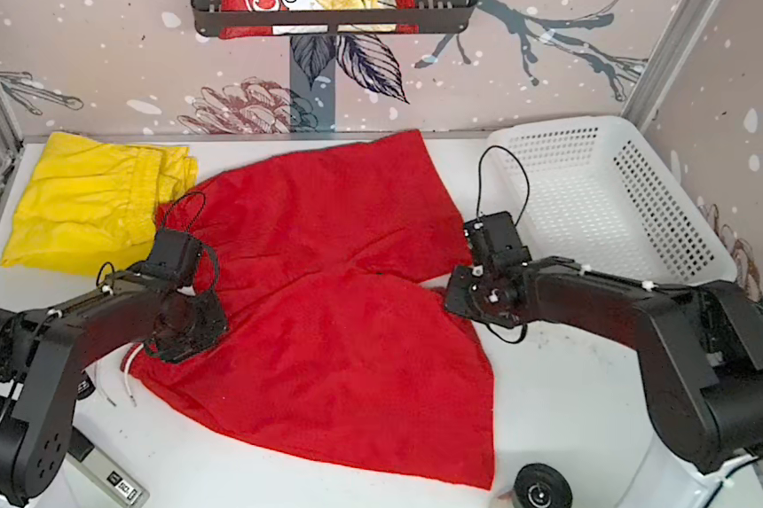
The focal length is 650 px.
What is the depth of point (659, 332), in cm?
50.9
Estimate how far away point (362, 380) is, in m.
0.901
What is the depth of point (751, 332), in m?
0.518
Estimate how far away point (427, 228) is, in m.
1.091
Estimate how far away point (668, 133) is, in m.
1.220
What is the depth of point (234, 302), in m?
0.989
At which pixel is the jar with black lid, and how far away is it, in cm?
(538, 496), 71.3 cm
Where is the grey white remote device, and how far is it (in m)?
(100, 470), 0.805 m
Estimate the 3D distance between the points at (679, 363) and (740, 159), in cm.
60.5
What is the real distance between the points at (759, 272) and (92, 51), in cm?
111.7
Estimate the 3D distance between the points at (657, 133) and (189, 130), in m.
0.895
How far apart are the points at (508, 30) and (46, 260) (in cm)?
87.7
